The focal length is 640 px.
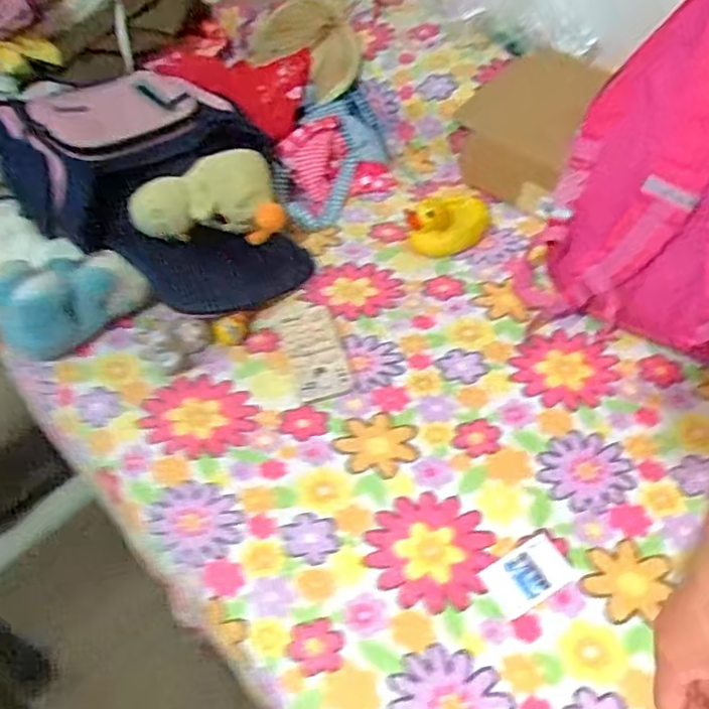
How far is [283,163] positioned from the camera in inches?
42.39

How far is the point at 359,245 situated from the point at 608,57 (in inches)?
22.35

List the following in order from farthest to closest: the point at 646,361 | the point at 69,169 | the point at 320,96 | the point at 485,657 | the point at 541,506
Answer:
the point at 320,96 → the point at 69,169 → the point at 646,361 → the point at 541,506 → the point at 485,657

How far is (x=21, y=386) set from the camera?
2.996ft

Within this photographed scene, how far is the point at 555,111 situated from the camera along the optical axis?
112.4cm

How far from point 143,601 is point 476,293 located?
0.76 metres

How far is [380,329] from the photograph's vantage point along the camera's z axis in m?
0.90

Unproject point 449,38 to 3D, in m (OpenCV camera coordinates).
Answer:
(0.171, -0.566, 1.148)

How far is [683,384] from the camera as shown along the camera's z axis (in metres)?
0.81

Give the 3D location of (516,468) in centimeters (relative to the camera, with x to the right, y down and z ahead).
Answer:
(19.3, 13.6, 76.3)

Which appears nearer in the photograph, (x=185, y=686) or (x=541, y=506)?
(x=541, y=506)

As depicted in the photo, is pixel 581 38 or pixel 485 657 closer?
pixel 485 657

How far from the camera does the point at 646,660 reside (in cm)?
62.1

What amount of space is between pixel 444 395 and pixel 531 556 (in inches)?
8.93

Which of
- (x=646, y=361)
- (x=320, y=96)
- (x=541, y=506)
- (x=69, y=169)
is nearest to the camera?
(x=541, y=506)

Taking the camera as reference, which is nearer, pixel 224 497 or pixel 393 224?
pixel 224 497

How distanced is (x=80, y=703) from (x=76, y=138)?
2.970 feet

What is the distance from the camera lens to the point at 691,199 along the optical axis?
0.76m

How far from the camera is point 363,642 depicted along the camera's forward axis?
0.66m

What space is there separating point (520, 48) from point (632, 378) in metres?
0.66

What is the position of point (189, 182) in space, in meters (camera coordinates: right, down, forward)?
(-0.252, -0.263, 0.981)

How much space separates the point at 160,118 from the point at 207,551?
2.458 feet

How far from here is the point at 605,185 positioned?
806 millimetres
